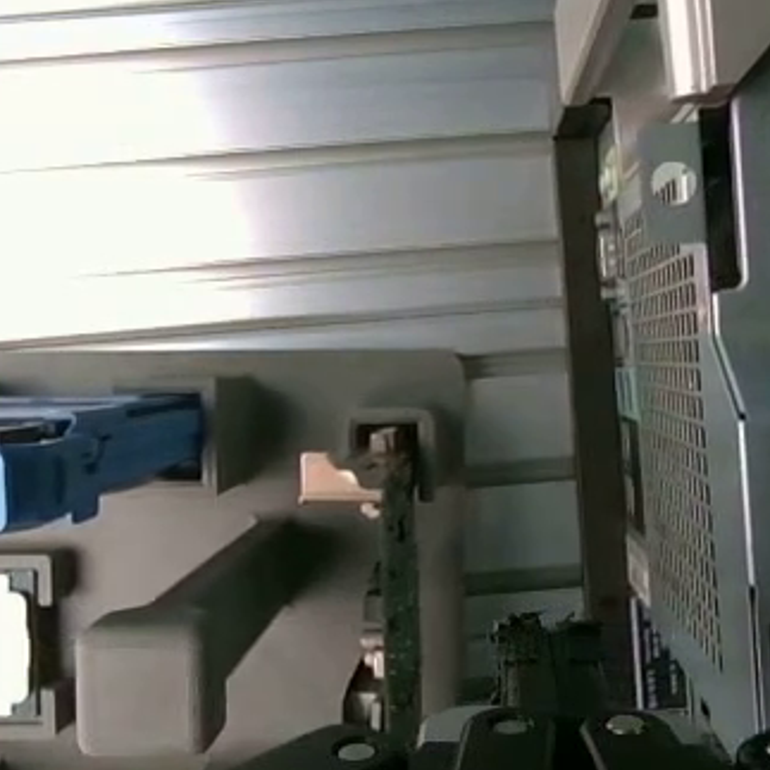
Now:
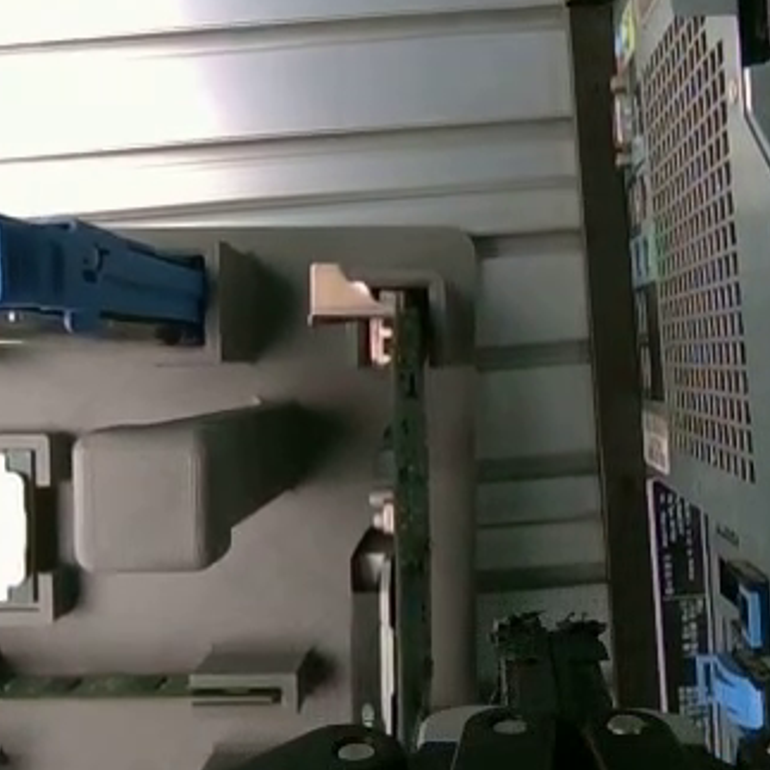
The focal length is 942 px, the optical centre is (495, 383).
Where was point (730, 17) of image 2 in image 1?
[699, 244]
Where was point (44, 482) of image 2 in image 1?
[45, 602]
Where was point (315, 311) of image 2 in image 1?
[306, 496]
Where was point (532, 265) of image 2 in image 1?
[520, 384]
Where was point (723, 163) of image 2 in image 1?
[694, 367]
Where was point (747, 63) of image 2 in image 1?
[715, 288]
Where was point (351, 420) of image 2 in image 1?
[345, 535]
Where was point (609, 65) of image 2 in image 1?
[593, 199]
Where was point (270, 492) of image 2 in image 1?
[267, 616]
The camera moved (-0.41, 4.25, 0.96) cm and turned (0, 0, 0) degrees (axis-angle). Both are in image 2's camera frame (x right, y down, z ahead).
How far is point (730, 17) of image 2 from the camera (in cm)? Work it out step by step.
In image 1: (699, 244)
Lens distortion: small
Without the rotation = (699, 244) rotated by (0, 0, 0) degrees = (699, 244)
Disparity in y = 244 - 17 = 227 px
Pixels from centre = 244 - 383 = -139 px
Depth = (focal length * move down - pixels from centre * move ahead) / disparity = (942 * 4.25 - (-139) * 0.96) / 227 = (4003.5 - (-133.44)) / 227 = 4136.94 / 227 = 18.2 cm
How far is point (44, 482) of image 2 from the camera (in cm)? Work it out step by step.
In image 1: (45, 602)
Lens distortion: small
Without the rotation = (45, 602) rotated by (0, 0, 0) degrees = (45, 602)
Disparity in y = 602 - 482 = 120 px
Pixels from centre = 602 - 383 = 219 px
Depth = (focal length * move down - pixels from centre * move ahead) / disparity = (942 * 4.25 - 219 * 0.96) / 120 = (4003.5 - 210.24) / 120 = 3793.26 / 120 = 31.6 cm
